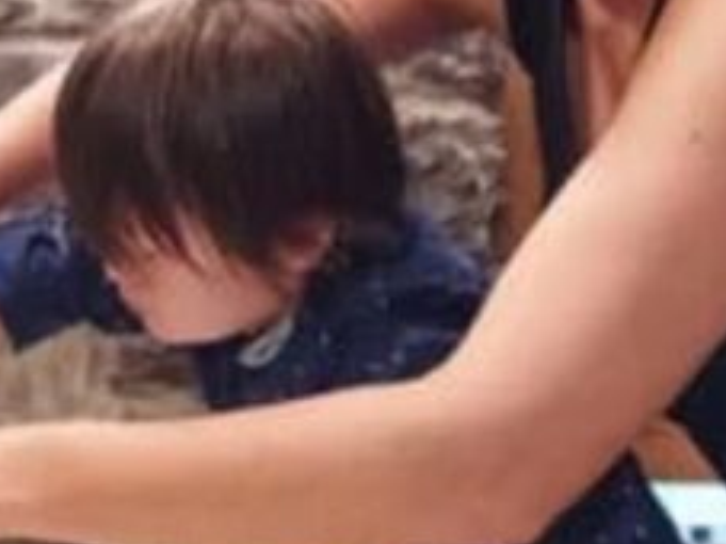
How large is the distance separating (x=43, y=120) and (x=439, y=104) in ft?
2.19

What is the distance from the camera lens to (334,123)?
1.17m

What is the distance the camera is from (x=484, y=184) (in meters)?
1.88

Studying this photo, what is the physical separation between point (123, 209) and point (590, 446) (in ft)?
1.46

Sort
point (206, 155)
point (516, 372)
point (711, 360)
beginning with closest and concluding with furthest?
point (516, 372) < point (711, 360) < point (206, 155)

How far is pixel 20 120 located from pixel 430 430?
0.57 meters

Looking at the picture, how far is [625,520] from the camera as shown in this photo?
120 cm

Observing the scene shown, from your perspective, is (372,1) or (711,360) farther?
(372,1)

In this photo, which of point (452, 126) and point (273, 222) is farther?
point (452, 126)

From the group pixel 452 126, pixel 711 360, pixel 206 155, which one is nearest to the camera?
pixel 711 360

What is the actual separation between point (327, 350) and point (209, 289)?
8 cm

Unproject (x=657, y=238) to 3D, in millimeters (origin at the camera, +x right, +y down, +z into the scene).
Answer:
(112, -13, 784)

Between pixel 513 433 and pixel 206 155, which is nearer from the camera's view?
pixel 513 433

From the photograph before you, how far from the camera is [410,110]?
1.87 m

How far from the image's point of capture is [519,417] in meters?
0.78

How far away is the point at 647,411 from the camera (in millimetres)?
810

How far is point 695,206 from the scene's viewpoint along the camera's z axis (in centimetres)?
79

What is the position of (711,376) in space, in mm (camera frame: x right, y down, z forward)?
(163, 48, 968)

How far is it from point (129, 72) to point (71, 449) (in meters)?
0.38

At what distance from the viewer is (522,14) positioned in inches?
43.3

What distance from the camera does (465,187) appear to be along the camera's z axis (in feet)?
6.14

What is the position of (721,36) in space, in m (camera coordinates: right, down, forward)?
(0.14, -0.09, 0.80)

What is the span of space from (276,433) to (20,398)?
42.7 inches
